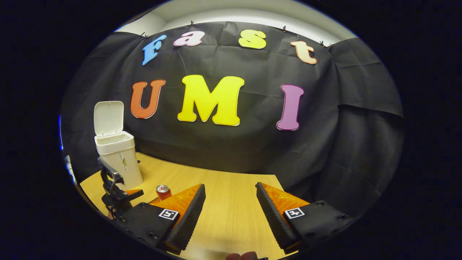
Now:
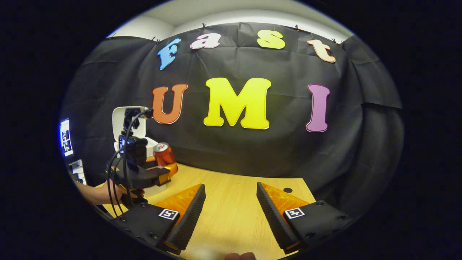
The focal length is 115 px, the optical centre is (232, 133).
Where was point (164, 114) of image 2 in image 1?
[141, 109]
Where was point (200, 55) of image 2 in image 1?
[181, 52]
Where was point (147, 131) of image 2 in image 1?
[124, 125]
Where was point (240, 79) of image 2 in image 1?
[215, 77]
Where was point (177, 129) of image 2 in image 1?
[153, 124]
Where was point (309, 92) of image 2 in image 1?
[281, 91]
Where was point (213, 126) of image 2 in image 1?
[186, 121]
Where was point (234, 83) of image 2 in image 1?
[209, 81]
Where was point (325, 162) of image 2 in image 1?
[298, 159]
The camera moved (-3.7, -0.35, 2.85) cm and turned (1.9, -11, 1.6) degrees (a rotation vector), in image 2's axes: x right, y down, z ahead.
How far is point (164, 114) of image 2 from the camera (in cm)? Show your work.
In image 1: (141, 109)
Lens distortion: too large to triangulate
Depth by eye: about 68.5 cm
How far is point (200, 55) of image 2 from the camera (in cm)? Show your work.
In image 1: (181, 52)
Lens distortion: too large to triangulate
Depth by eye: about 58.7 cm
